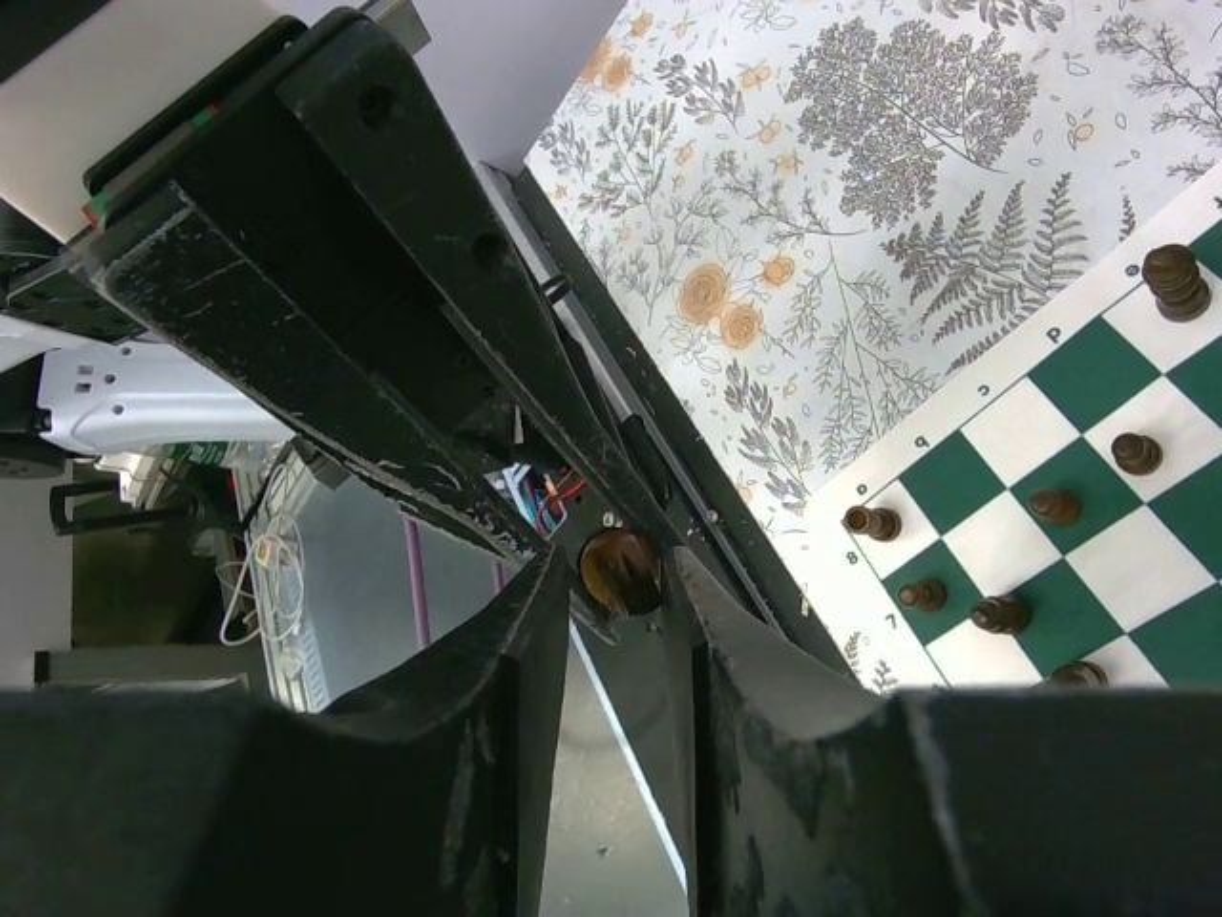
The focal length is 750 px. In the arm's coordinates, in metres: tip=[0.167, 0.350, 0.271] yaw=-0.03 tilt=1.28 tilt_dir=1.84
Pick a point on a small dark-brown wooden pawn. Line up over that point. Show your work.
Small dark-brown wooden pawn: pixel (1003, 612)
Going straight down, the gripper lands at: (633, 567)
Gap right in the image ≈ -0.003 m
Gap up in the image ≈ 0.005 m (measured in the arm's xy plane; from this camera angle, the point appears below the landing spot)
Image right, in the arm's axes = (cos(yaw), sin(yaw)) = (cos(-0.03), sin(-0.03)) = (1.000, -0.030)
Image up, in the arm's axes = (-sin(yaw), cos(yaw)) = (0.030, 1.000)
Move = gap right × image right + gap up × image up = -0.003 × (1.000, -0.030) + 0.005 × (0.030, 1.000) = (-0.003, 0.005) m
Goal = tip + move = (0.167, 0.350) + (-0.003, 0.005) = (0.164, 0.355) m
Distance to move = √((-0.003)² + 0.005²) = 0.006 m
Lined up to begin with (within 0.02 m)? 0.006 < 0.02, so yes
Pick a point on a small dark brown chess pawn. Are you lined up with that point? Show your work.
Small dark brown chess pawn: pixel (867, 524)
Going straight down, the gripper lands at: (633, 567)
Gap right in the image ≈ -0.058 m (measured in the arm's xy plane; from this camera angle, the point appears right of the landing spot)
Gap up in the image ≈ 0.050 m
Image right, in the arm's axes = (cos(yaw), sin(yaw)) = (cos(-0.03), sin(-0.03)) = (1.000, -0.030)
Image up, in the arm's axes = (-sin(yaw), cos(yaw)) = (0.030, 1.000)
Move = gap right × image right + gap up × image up = -0.058 × (1.000, -0.030) + 0.050 × (0.030, 1.000) = (-0.057, 0.052) m
Goal = tip + move = (0.167, 0.350) + (-0.057, 0.052) = (0.110, 0.402) m
Distance to move = √((-0.057)² + 0.052²) = 0.077 m
Lined up (within 0.02 m)? 0.077 ≥ 0.02, so no
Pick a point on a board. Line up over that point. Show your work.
Board: pixel (1117, 587)
Going straight down, the gripper lands at: (633, 567)
Gap right in the image ≈ 0.038 m
Gap up in the image ≈ 0.012 m (measured in the arm's xy plane; from this camera angle, the point appears below the landing spot)
Image right, in the arm's axes = (cos(yaw), sin(yaw)) = (cos(-0.03), sin(-0.03)) = (1.000, -0.030)
Image up, in the arm's axes = (-sin(yaw), cos(yaw)) = (0.030, 1.000)
Move = gap right × image right + gap up × image up = 0.038 × (1.000, -0.030) + 0.012 × (0.030, 1.000) = (0.038, 0.011) m
Goal = tip + move = (0.167, 0.350) + (0.038, 0.011) = (0.205, 0.361) m
Distance to move = √(0.038² + 0.011²) = 0.040 m
Lined up to begin with (within 0.02 m)? 0.040 ≥ 0.02, so no
